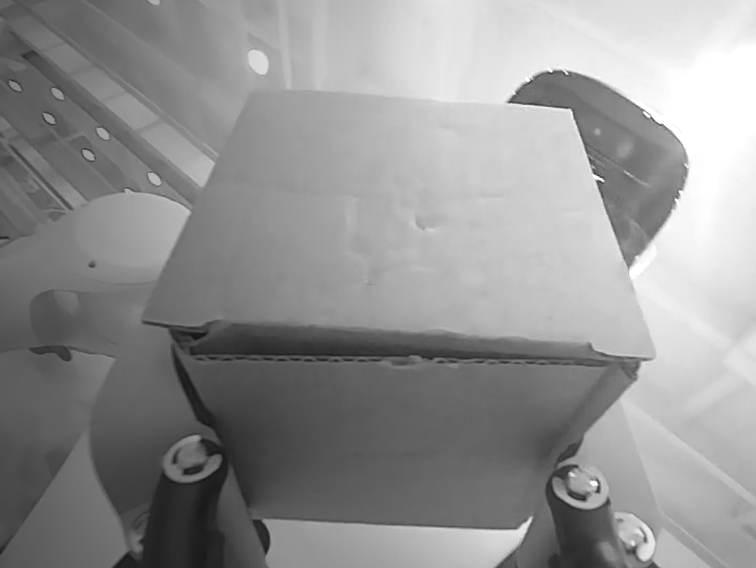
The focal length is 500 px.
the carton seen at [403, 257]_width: 8.2 cm
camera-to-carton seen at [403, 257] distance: 8.9 cm
